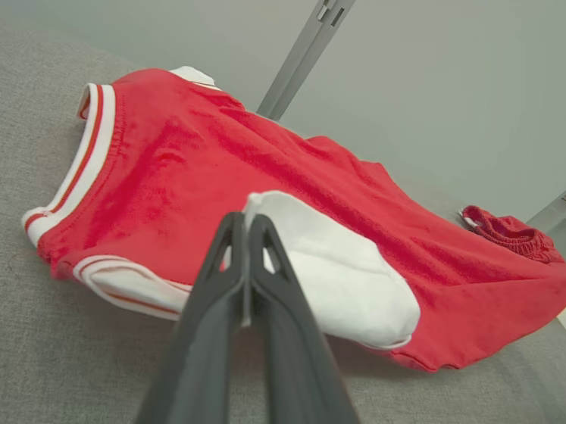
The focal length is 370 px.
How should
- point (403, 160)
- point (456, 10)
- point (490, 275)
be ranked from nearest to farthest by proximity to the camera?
point (490, 275)
point (456, 10)
point (403, 160)

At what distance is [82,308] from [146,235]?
0.172ft

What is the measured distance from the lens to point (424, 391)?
0.840 ft

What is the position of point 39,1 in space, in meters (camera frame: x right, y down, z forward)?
(-0.399, -0.351, 0.544)

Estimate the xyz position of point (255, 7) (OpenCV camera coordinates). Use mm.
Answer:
(-48, -362, 639)

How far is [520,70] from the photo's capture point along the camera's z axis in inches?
34.24

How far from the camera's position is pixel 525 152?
1.041 metres

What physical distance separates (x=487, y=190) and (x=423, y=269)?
90.8 cm

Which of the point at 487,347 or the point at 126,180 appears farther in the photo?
the point at 487,347

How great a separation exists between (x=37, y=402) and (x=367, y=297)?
0.138 m

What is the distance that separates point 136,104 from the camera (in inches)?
9.27

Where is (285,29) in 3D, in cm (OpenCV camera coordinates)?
(0.4, -33.7, 67.7)

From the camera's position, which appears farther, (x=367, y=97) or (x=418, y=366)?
(x=367, y=97)

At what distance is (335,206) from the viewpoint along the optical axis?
0.331 m

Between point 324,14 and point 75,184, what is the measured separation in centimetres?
63.7

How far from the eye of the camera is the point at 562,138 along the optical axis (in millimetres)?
1038

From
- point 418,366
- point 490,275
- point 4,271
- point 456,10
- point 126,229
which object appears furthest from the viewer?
point 456,10

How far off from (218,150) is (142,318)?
0.170 m

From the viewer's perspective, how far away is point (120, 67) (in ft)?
1.138

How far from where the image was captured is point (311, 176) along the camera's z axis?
13.39 inches

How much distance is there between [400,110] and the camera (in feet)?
2.848

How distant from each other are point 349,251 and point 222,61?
24.68 inches

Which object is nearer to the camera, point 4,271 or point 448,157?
point 4,271
